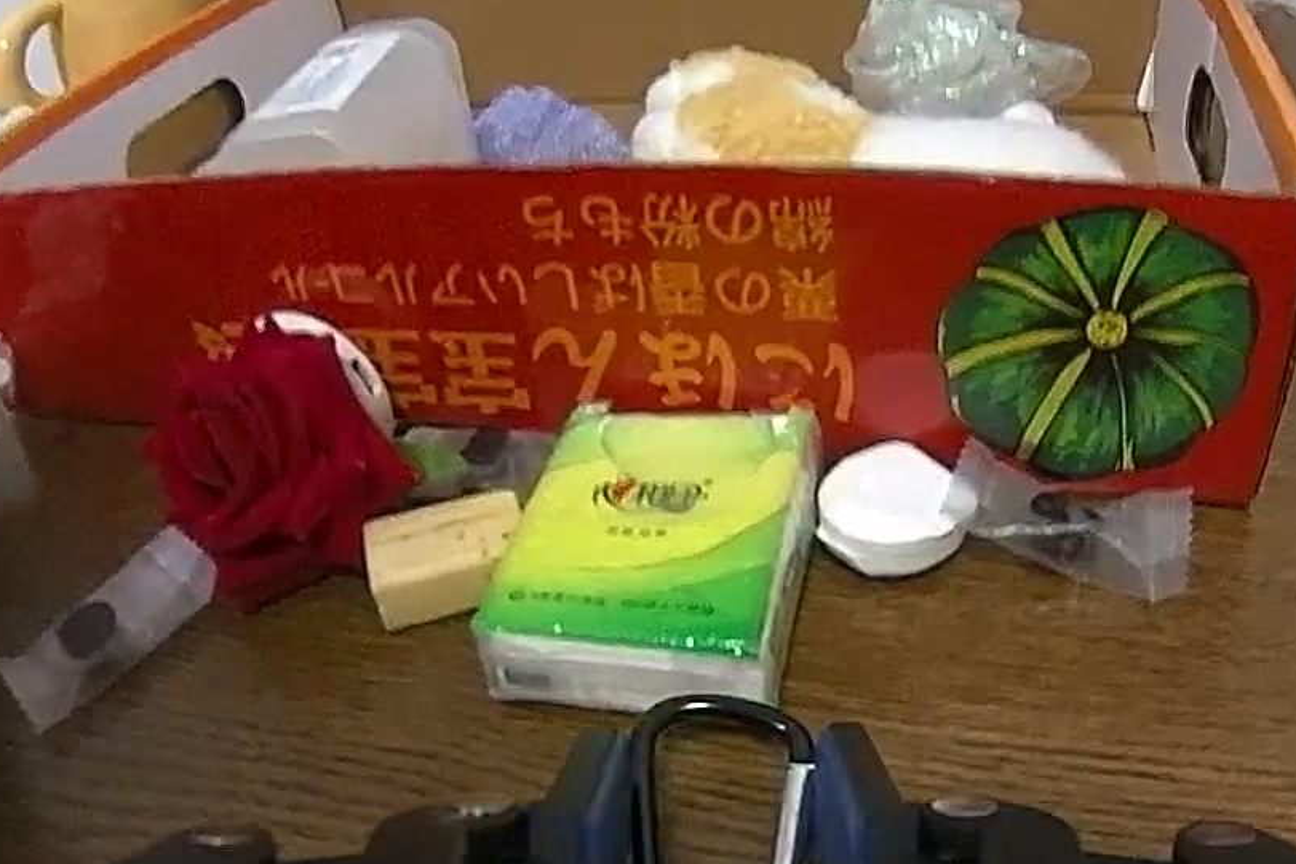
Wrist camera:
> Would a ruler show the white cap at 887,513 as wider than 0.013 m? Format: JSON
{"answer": true}
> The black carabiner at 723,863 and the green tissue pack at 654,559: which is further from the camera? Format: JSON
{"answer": "green tissue pack"}
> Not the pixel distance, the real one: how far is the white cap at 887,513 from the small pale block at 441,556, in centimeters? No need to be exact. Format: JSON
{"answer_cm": 8}
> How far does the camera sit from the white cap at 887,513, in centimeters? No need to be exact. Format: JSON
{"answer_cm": 22}
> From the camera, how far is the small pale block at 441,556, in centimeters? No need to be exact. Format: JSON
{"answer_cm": 22}
